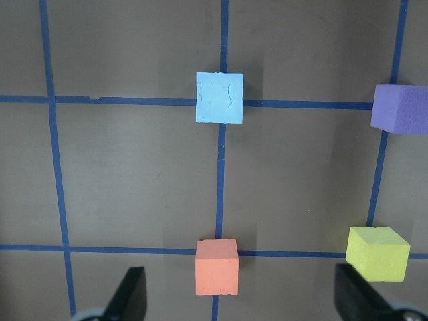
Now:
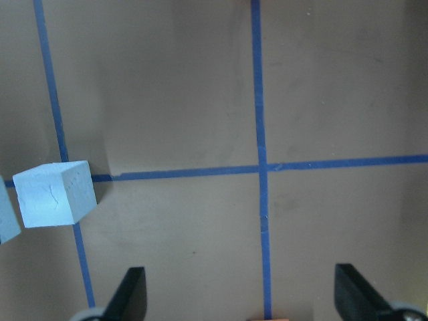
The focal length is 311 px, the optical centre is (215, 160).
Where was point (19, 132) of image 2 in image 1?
[5, 50]
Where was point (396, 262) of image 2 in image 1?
[326, 192]
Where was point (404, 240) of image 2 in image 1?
[334, 174]
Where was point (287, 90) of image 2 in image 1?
[248, 36]
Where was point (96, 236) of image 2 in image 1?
[70, 155]
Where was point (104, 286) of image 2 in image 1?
[74, 203]
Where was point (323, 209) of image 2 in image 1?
[270, 143]
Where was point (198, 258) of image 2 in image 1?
[161, 180]
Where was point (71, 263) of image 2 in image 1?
[45, 179]
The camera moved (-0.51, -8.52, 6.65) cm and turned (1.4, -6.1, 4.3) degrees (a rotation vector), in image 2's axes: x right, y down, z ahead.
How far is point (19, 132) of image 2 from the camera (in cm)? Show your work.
Same point in image 1: (5, 50)
Lens distortion: small
Without the rotation = (5, 50) rotated by (-1.4, 6.1, -4.3) degrees = (45, 79)
Disparity in y = 79 - 132 = -53 px
Pixels from centre = 79 - 160 = -81 px
Depth = (focal length * move down - pixels from centre * move ahead) / disparity = (311 * (-8.52) - (-81) * 6.65) / (-53) = (-2649.72 - (-538.65)) / (-53) = -2111.07 / (-53) = 39.8 cm
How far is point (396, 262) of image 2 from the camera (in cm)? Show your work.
Same point in image 1: (326, 192)
Lens distortion: small
Without the rotation = (326, 192) rotated by (-1.4, 6.1, -4.3) degrees = (368, 191)
Disparity in y = 191 - 262 = -71 px
Pixels from centre = 191 - 160 = 31 px
Depth = (focal length * move down - pixels from centre * move ahead) / disparity = (311 * (-8.52) - 31 * 6.65) / (-71) = (-2649.72 - 206.15) / (-71) = -2855.87 / (-71) = 40.2 cm
